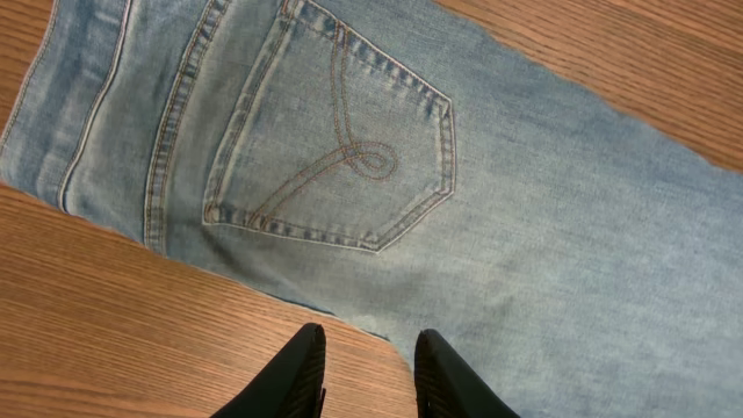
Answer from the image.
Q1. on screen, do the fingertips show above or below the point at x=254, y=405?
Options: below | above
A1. above

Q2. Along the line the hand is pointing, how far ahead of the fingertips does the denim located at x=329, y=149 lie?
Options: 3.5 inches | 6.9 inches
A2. 6.9 inches

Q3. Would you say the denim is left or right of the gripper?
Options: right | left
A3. left

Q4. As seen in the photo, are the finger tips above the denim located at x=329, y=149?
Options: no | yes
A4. no

